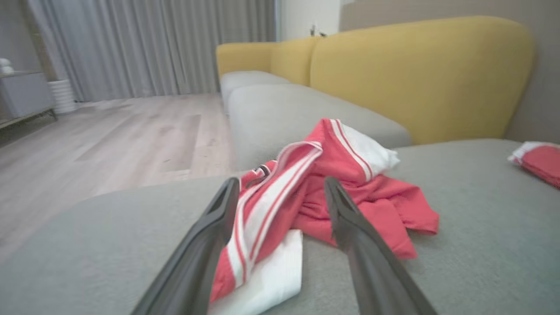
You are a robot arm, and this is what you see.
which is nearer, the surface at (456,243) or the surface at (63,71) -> surface at (456,243)
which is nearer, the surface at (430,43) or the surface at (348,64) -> surface at (430,43)
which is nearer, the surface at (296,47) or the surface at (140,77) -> surface at (296,47)
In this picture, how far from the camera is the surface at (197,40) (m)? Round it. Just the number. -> 3.1
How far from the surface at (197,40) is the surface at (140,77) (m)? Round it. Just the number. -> 1.0
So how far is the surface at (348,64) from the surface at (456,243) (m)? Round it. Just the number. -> 1.1
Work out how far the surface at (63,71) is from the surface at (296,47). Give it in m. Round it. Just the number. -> 3.1
